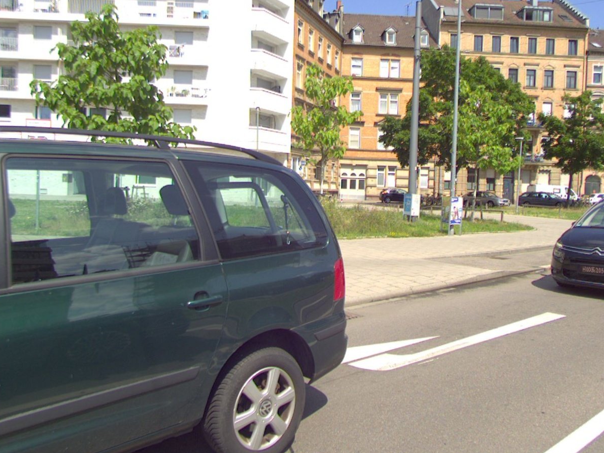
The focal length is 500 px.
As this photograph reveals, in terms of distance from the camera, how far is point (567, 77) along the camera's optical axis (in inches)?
2106

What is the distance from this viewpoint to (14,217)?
2.07 metres

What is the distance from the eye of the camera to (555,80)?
53.6 metres

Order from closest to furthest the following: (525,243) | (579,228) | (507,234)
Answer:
(579,228) < (525,243) < (507,234)

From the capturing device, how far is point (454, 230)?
1690 centimetres

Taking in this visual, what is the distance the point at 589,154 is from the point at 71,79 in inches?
1473

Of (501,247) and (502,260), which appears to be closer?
(502,260)

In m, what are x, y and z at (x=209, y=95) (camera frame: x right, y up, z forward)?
(-6.85, 9.27, 36.32)

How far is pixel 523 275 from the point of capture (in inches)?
395

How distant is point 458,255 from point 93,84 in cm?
993

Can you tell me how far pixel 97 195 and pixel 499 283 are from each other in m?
7.59

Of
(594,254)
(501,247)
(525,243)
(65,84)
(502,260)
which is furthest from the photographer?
(525,243)

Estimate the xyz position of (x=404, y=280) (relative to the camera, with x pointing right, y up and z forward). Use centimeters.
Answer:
(173, -87, 858)

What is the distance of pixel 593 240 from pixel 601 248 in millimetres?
157

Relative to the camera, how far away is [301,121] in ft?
53.8

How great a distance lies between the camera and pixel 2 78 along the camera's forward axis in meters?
35.0

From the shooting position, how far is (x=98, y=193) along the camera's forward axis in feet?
11.9

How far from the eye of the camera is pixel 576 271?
324 inches

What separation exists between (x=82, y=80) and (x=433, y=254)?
952cm

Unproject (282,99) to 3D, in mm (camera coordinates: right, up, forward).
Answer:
(-1542, 9559, 38846)

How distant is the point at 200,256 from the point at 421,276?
5677 mm

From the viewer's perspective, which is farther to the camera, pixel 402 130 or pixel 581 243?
pixel 402 130

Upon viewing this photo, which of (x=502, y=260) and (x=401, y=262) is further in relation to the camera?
(x=502, y=260)
